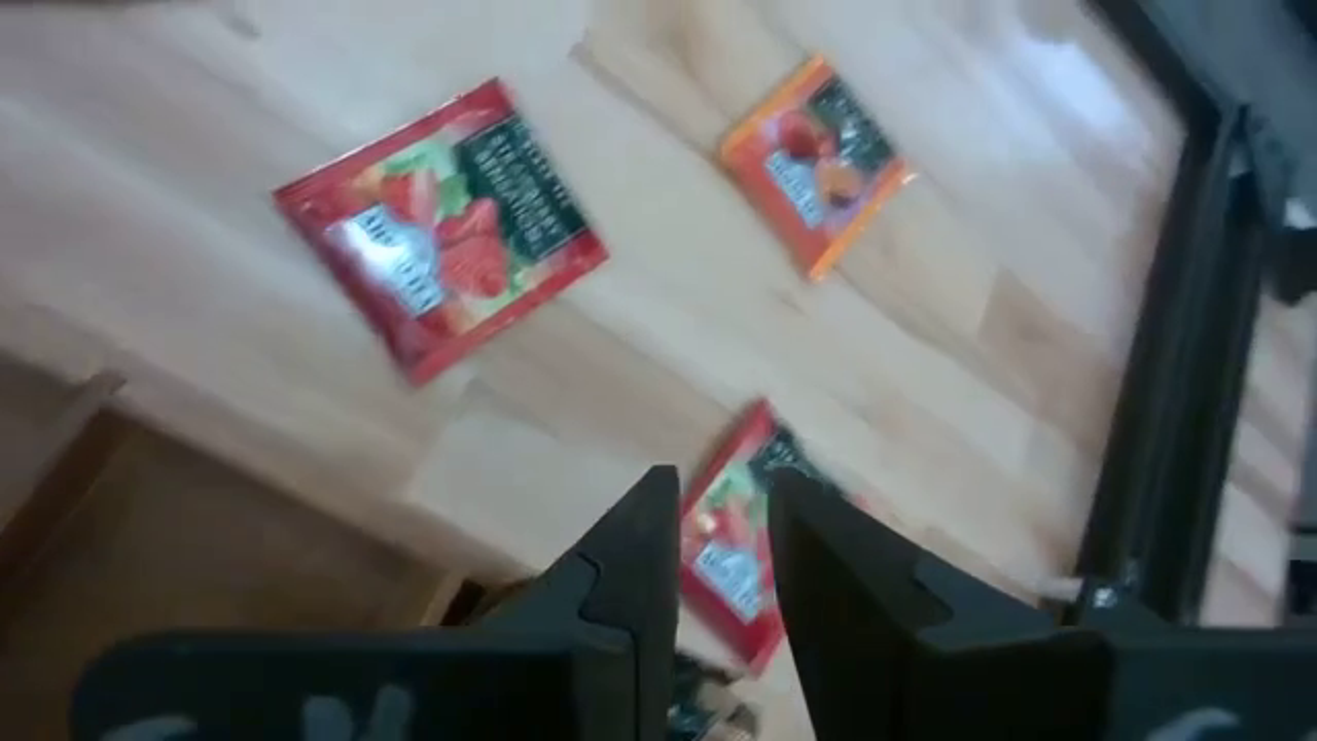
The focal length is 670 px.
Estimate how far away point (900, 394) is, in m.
0.281
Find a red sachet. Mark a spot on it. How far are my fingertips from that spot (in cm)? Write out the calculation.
Where the fingertips would meet: at (727, 488), depth ≈ 10.9 cm
Red sachet: at (733, 538), depth ≈ 23.3 cm
Forward = object depth − fingertip depth = 23.3 − 10.9 = 12.4 cm
Right of the fingertips ≈ 1.4 cm
Down from the fingertips ≈ 3.8 cm
Straight-line distance = √(forward² + right² + down²) = √(12.4² + 1.4² + 3.8²) = 13.0 cm
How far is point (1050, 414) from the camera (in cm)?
32.5
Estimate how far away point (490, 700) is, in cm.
3.7
